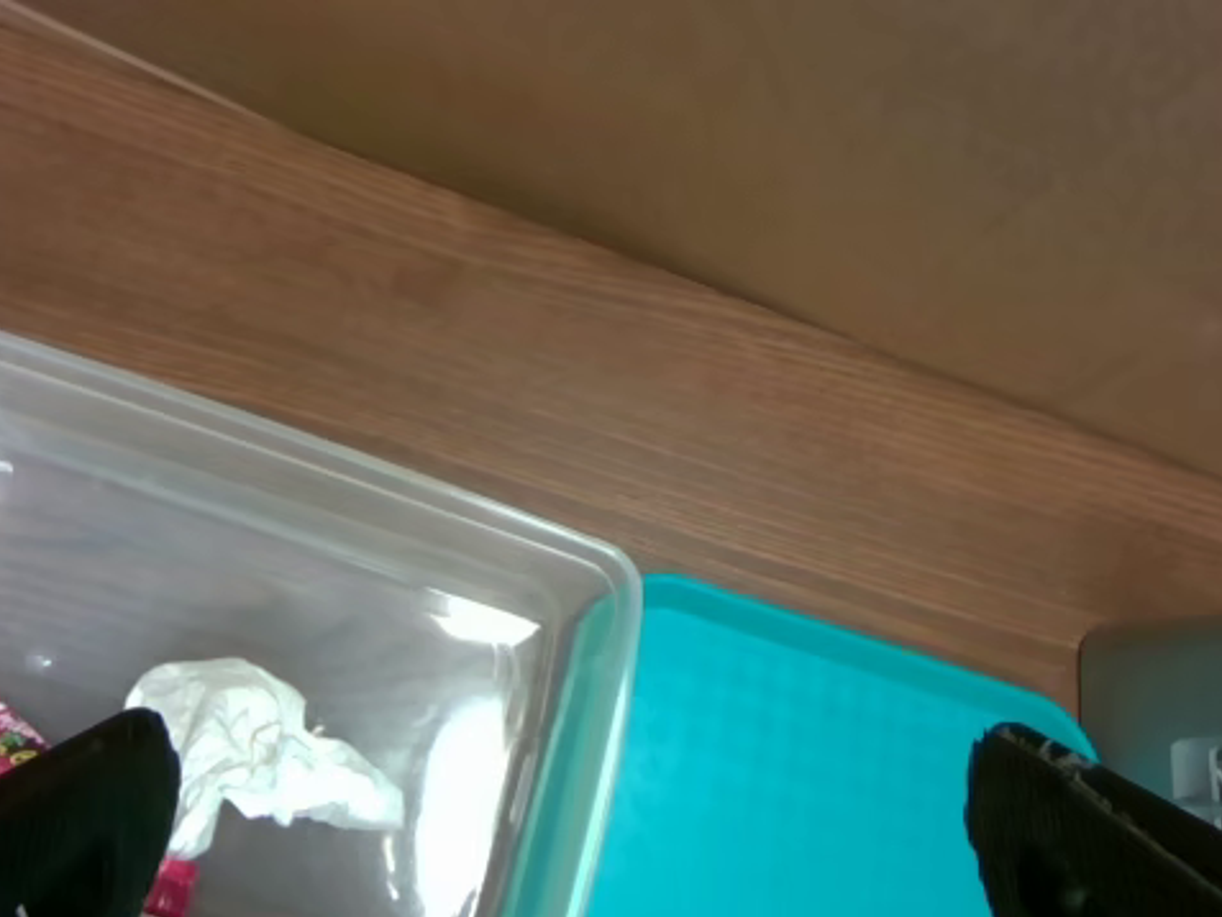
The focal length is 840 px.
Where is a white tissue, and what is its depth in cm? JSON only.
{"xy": [257, 764], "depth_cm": 31.3}
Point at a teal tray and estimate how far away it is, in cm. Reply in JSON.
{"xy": [805, 731], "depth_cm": 42.6}
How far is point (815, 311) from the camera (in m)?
0.520
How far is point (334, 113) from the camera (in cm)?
46.8
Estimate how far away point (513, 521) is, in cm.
32.2
